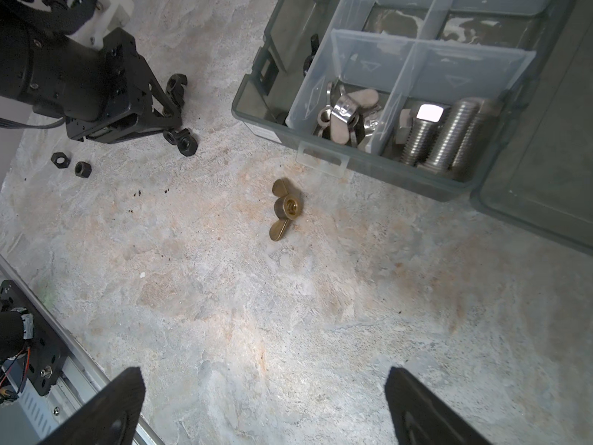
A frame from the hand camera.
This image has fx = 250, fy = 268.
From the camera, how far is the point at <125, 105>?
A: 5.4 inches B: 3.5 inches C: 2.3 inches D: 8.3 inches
D
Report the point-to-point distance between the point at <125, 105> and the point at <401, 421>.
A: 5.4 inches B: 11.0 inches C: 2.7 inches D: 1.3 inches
B
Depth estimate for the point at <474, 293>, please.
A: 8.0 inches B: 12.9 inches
A
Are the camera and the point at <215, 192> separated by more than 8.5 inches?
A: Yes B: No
A
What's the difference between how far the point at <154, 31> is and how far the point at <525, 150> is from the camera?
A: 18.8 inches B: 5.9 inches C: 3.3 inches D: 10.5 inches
B
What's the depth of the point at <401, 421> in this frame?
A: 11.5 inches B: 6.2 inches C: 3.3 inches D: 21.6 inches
C
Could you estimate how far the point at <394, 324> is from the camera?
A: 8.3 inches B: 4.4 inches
A
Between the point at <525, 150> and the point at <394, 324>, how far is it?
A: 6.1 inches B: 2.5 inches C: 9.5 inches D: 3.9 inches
A
